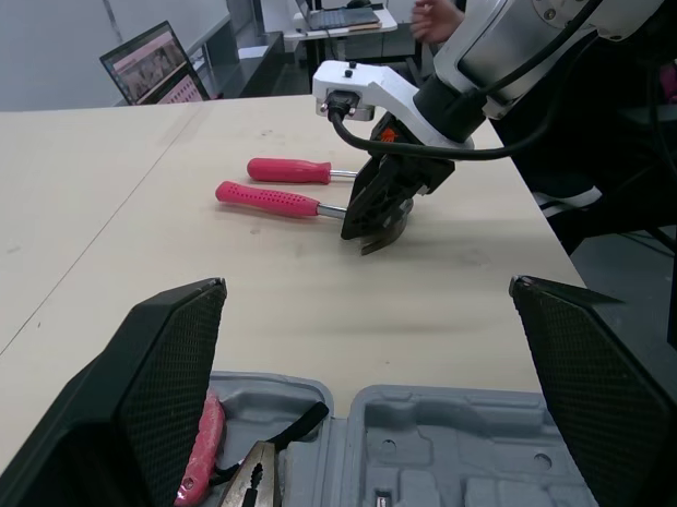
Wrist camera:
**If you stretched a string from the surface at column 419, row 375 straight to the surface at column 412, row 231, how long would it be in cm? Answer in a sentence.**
The distance separating the surface at column 419, row 375 and the surface at column 412, row 231 is roughly 14.1 cm.

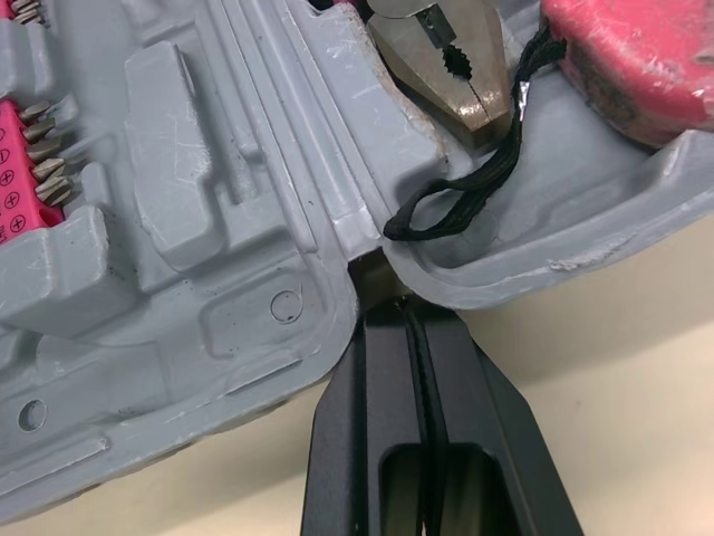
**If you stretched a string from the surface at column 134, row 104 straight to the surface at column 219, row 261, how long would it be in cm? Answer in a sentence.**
The distance separating the surface at column 134, row 104 and the surface at column 219, row 261 is roughly 5.0 cm.

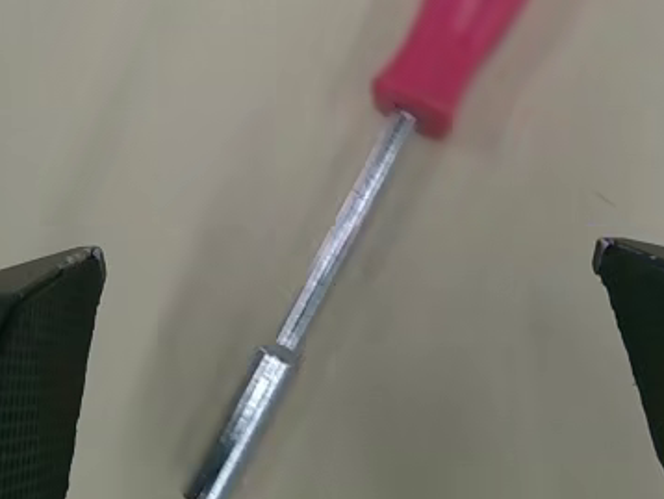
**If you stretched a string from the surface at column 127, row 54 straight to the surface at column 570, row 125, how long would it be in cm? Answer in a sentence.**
The distance separating the surface at column 127, row 54 and the surface at column 570, row 125 is roughly 9.7 cm.

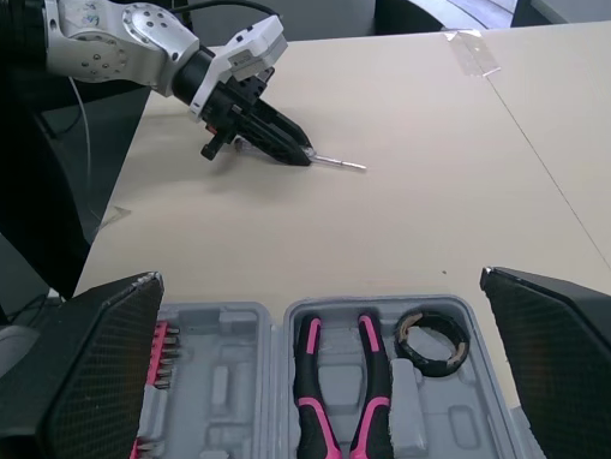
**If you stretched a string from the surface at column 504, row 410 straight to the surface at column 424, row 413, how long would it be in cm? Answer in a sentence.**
The distance separating the surface at column 504, row 410 and the surface at column 424, row 413 is roughly 4.2 cm.

